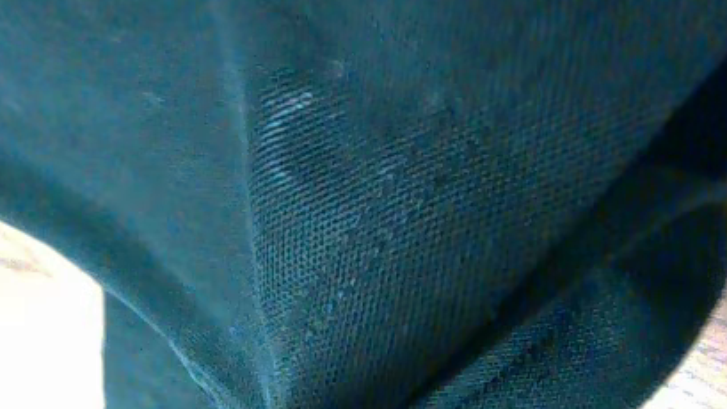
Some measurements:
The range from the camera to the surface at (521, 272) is 0.102 meters.
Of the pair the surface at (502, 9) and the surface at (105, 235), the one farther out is the surface at (105, 235).
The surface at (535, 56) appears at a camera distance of 0.102 meters.
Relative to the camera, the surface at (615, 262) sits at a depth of 0.104 meters.
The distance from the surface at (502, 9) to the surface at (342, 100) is 0.032 meters.
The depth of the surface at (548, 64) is 0.101 meters.
